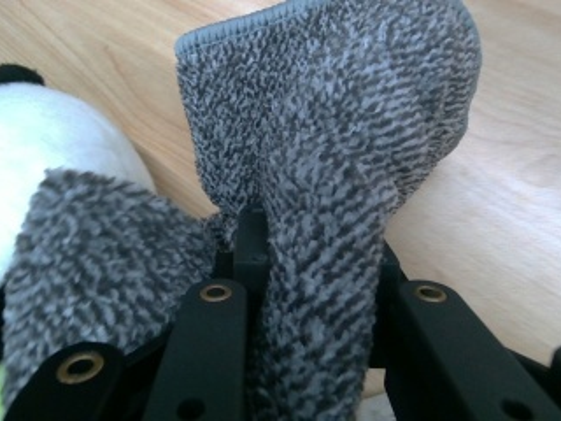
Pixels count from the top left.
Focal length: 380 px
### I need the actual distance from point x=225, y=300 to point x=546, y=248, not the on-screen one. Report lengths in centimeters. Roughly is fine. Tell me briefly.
Between point x=225, y=300 and point x=546, y=248, the distance is 14 cm.

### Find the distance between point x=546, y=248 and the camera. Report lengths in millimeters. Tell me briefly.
Point x=546, y=248 appears at a camera distance of 151 mm.

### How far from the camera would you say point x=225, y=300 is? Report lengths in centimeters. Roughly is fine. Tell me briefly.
Point x=225, y=300 appears at a camera distance of 7 cm.

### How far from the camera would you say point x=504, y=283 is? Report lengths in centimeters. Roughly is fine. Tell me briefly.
The z-distance from the camera to point x=504, y=283 is 16 cm.

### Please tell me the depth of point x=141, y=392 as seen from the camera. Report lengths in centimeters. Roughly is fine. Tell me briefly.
The camera sees point x=141, y=392 at a depth of 6 cm.

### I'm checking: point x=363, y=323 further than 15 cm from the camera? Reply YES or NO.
NO

